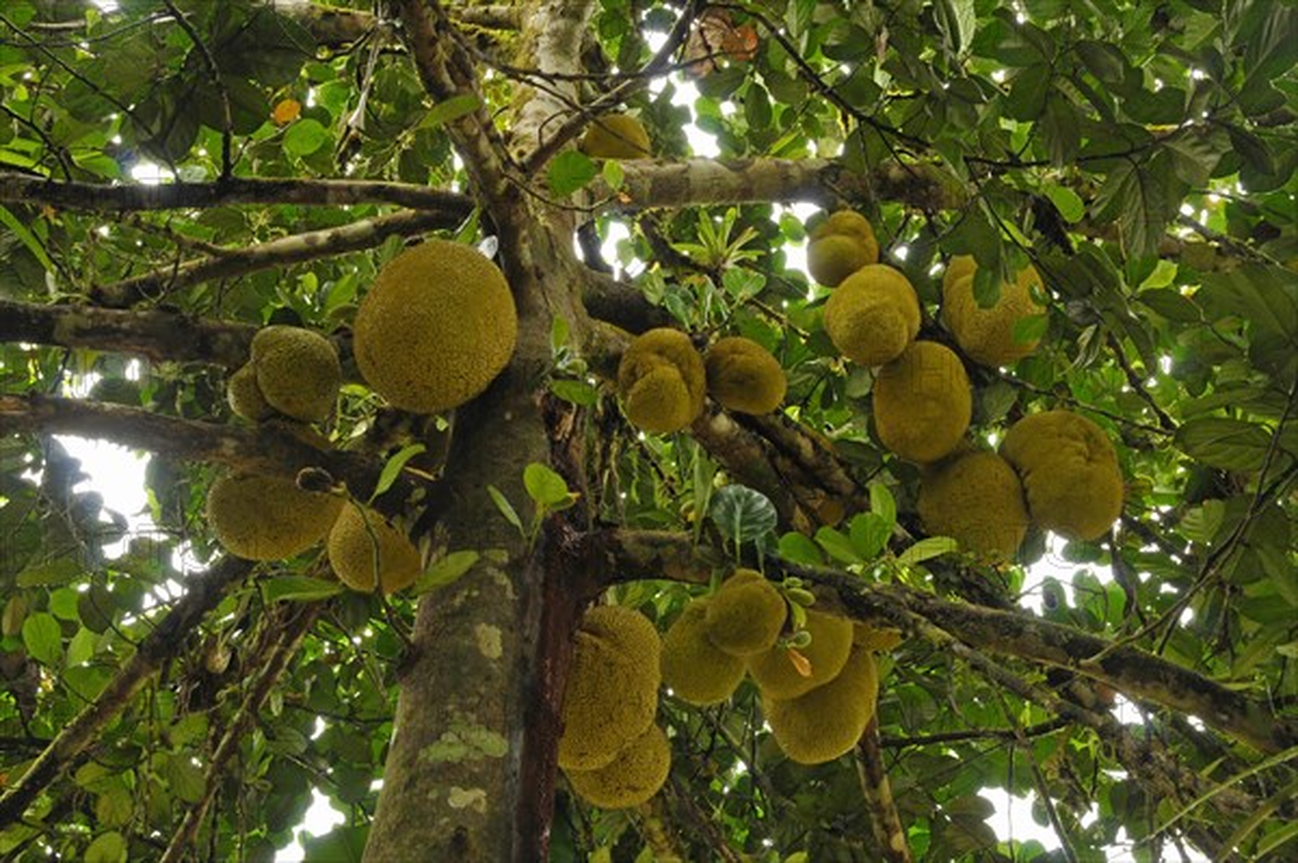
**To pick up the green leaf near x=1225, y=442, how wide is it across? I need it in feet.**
about 0.3 ft

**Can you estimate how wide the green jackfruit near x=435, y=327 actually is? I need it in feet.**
about 1.0 ft

